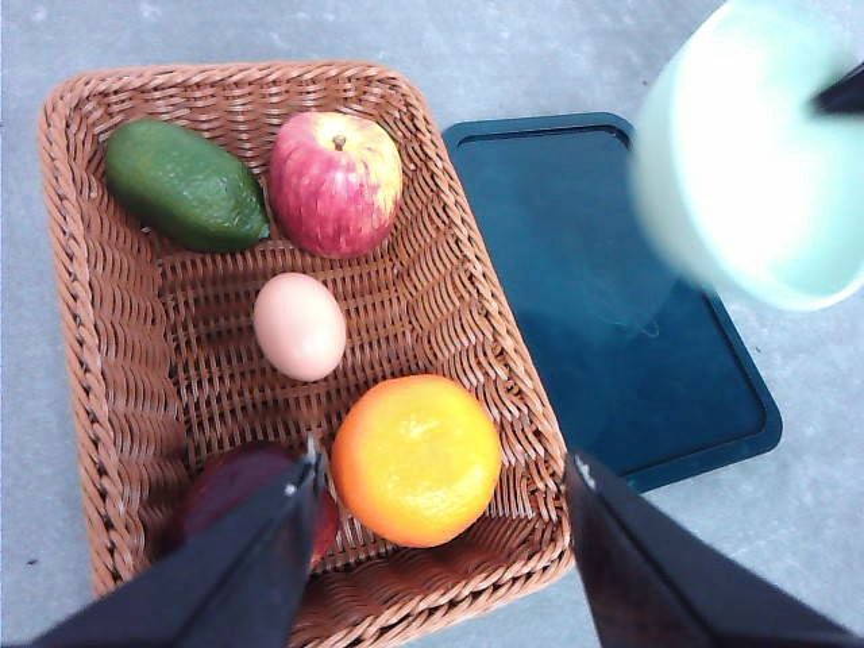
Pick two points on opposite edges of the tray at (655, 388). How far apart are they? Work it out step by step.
Actual span ≈ 27.1 cm
Edge pixels: (544, 117), (692, 474)
Apparent span = √((692 - 544)² + (474 - 117)²) = 386 px
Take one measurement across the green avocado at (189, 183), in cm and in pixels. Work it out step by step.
Actual span ≈ 5.2 cm
Edge pixels: (162, 232), (213, 143)
Apparent span = √((213 - 162)² + (232 - 143)²) = 103 px
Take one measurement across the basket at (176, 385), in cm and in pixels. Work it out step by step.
Actual span ≈ 19.7 cm
Edge pixels: (71, 379), (514, 324)
Apparent span = √((514 - 71)² + (379 - 324)²) = 446 px
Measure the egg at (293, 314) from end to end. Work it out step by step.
Actual span ≈ 5.6 cm
Edge pixels: (274, 276), (324, 375)
Apparent span = √((324 - 274)² + (375 - 276)²) = 111 px
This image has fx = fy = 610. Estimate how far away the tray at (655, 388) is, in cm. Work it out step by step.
Depth = focal length · actual span / apparent span = 610 · 27.1 / 386 = 42.8 cm
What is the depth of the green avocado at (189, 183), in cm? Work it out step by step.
Depth = focal length · actual span / apparent span = 610 · 5.2 / 103 = 30.8 cm
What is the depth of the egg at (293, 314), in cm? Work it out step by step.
Depth = focal length · actual span / apparent span = 610 · 5.6 / 111 = 30.8 cm
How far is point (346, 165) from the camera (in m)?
0.30
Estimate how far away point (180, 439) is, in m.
0.30
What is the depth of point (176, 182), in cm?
29.7
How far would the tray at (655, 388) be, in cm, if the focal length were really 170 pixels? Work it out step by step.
Depth = focal length · actual span / apparent span = 170 · 27.1 / 386 = 11.9 cm
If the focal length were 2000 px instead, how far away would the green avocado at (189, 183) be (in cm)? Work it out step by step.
Depth = focal length · actual span / apparent span = 2000 · 5.2 / 103 = 101.0 cm
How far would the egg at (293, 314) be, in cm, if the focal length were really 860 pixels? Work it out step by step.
Depth = focal length · actual span / apparent span = 860 · 5.6 / 111 = 43.4 cm
